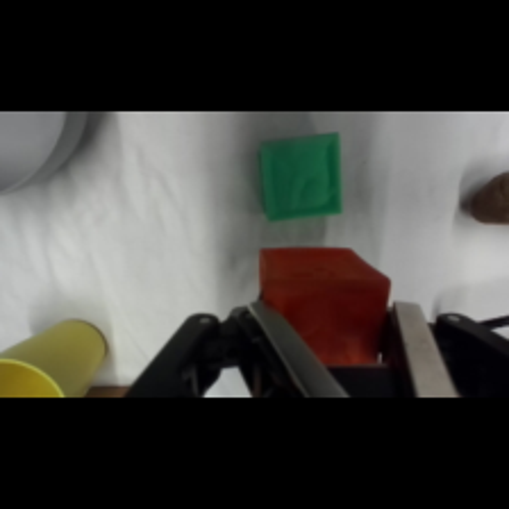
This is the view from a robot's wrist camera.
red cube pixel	323,301
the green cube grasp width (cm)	5
